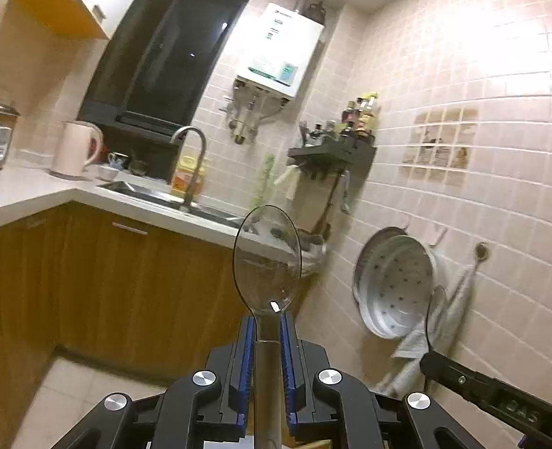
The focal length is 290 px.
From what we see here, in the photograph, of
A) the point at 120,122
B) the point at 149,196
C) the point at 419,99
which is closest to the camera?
the point at 419,99

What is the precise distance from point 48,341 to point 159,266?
2.053ft

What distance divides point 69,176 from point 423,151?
4.323 ft

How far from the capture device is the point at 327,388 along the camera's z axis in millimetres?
72

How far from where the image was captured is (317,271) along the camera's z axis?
1.183 m

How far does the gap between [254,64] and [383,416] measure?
5.268 ft

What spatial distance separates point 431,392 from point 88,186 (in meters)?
1.309

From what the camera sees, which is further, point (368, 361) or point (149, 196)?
point (149, 196)

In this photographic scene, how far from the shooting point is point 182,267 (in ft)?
3.436

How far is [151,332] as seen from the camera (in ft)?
3.512

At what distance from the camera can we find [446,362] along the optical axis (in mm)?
155

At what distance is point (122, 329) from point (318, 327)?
823mm

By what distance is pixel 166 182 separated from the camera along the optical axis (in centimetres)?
154.5

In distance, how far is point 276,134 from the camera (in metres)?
1.597

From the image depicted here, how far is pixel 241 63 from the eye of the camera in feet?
4.453

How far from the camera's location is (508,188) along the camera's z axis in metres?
0.474

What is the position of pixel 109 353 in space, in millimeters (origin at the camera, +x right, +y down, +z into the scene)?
(-760, 567, 1043)

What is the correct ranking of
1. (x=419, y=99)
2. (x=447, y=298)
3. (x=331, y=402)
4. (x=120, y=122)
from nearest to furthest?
(x=331, y=402) → (x=447, y=298) → (x=419, y=99) → (x=120, y=122)

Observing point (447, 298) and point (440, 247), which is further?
point (440, 247)

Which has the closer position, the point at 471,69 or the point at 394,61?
the point at 471,69

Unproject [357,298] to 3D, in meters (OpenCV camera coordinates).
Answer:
(0.240, 0.211, 0.789)

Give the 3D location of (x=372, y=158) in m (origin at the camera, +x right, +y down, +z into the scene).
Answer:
(0.372, -0.258, 1.043)

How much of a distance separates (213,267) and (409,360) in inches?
31.07
